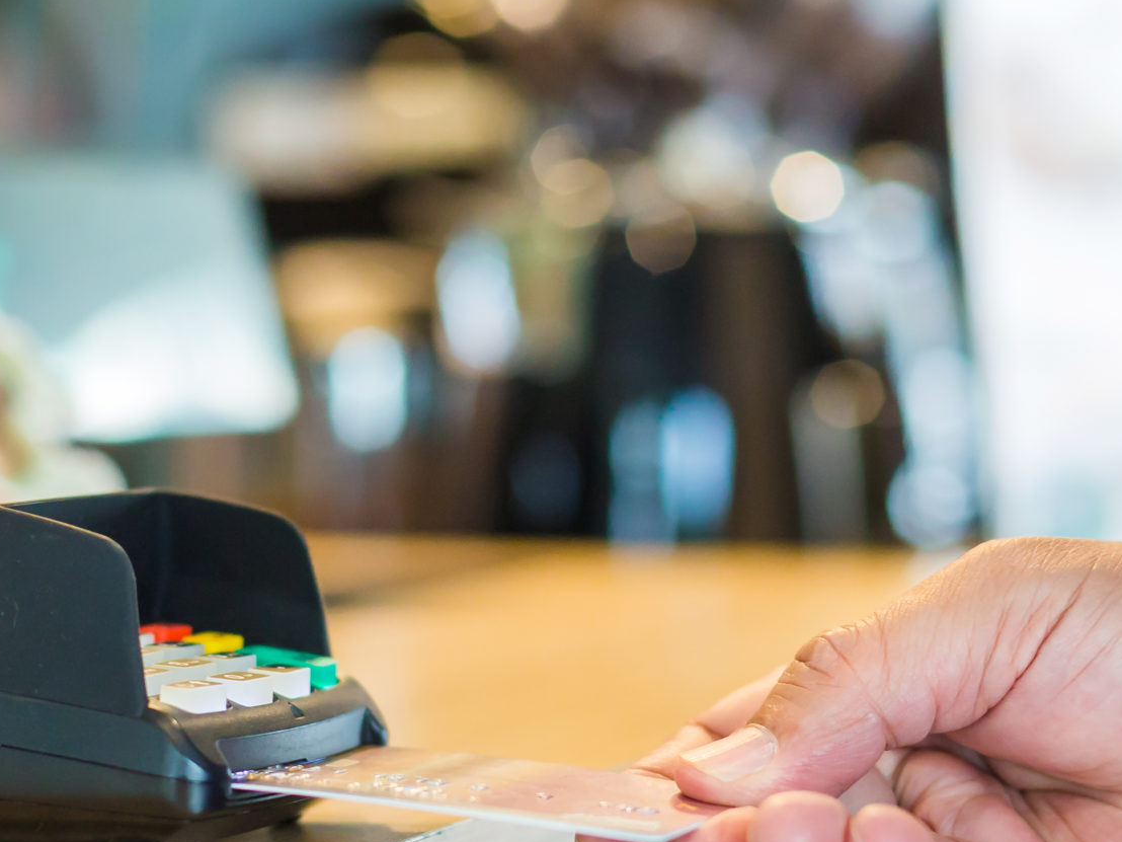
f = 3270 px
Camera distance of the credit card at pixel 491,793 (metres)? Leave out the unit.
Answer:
0.545
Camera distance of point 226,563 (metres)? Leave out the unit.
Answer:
0.614
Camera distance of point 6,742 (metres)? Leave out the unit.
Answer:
0.551
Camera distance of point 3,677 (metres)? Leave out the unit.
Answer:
0.550
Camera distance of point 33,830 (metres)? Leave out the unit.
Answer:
0.558
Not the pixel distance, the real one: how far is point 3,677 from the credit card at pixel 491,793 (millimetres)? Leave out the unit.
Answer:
85
